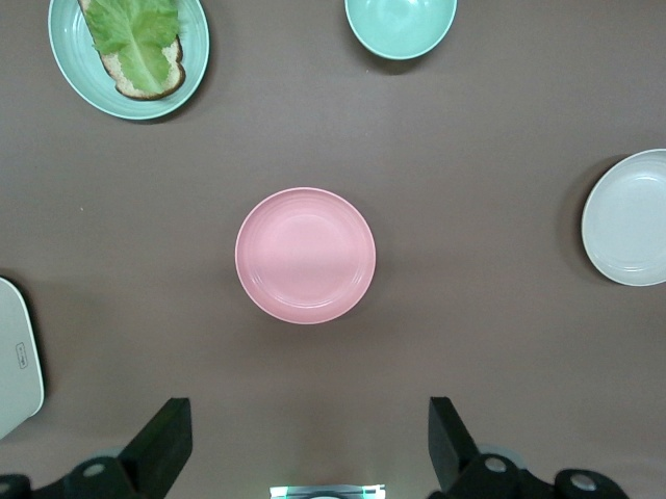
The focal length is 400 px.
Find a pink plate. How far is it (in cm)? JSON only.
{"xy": [305, 255], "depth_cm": 59.3}
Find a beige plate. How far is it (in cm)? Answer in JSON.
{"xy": [626, 216], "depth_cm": 57.9}
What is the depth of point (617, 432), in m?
0.664
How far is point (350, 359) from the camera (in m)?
0.630
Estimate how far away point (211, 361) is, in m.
0.628
